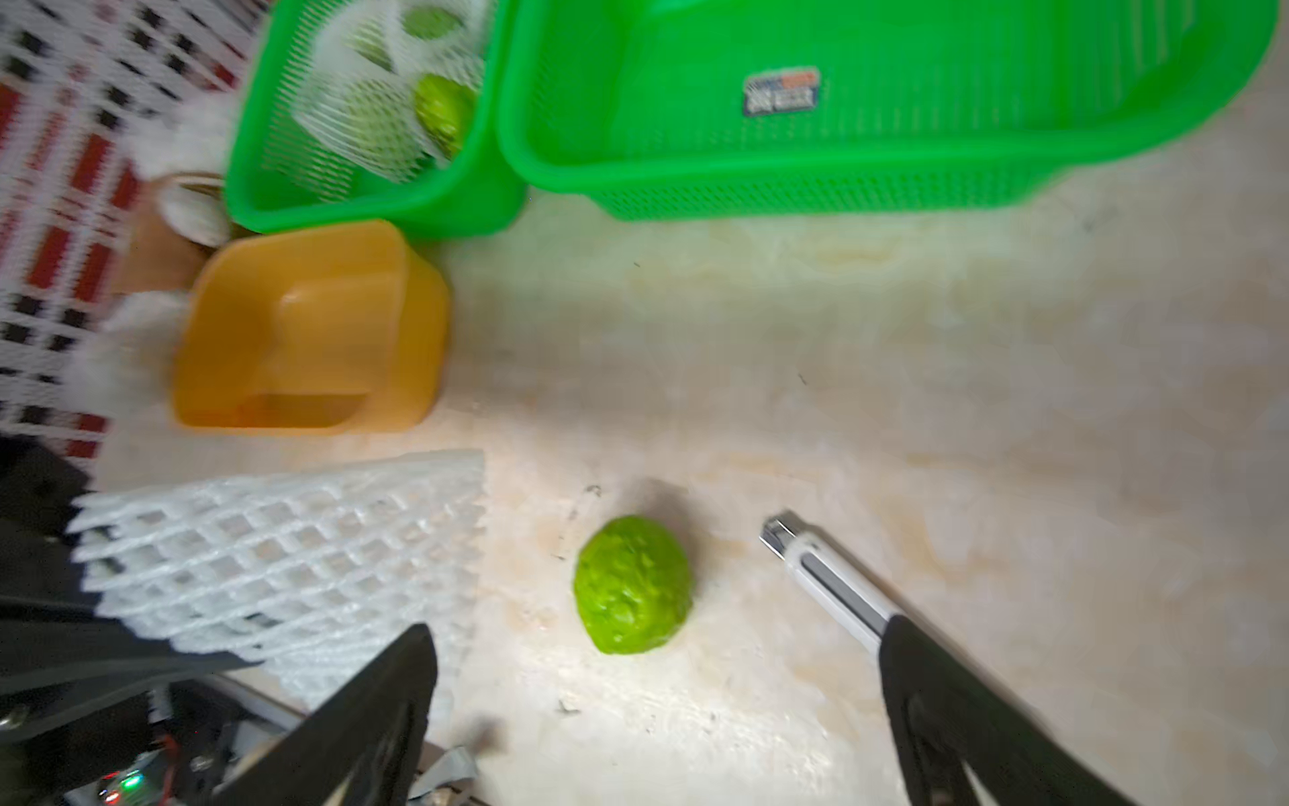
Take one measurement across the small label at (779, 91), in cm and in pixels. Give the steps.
True size ≈ 5.4 cm
Edge pixels: (744, 95), (819, 87)
Apparent size = √((819 - 744)² + (95 - 87)²) = 75 px
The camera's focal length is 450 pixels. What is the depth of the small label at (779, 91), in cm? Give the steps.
Distance = focal length × true size / apparent size = 450 × 5.4 / 75 = 32.4 cm
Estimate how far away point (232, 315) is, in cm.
43.0
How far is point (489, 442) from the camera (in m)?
0.353
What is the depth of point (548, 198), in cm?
38.8
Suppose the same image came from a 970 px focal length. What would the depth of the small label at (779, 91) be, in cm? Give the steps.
Distance = focal length × true size / apparent size = 970 × 5.4 / 75 = 69.8 cm
